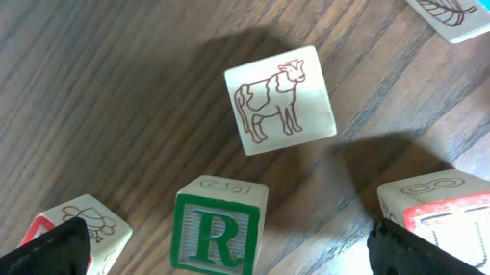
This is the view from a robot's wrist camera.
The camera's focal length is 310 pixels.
Q: Give the lateral move that would center the gripper on the red-lettered block at (451, 207). Say it as you would aloud.
A: right: seven centimetres
Q: From where the fingers are now, what move reaches the cube at (219, 209)? Give all three directions. Say it as you would aloud.
A: left: zero centimetres, up: zero centimetres, forward: one centimetre
Q: How much do I need to move up or down, in my own frame, to center the gripper on the red-lettered block at (451, 207)? Say it as you would aloud.
A: up: one centimetre
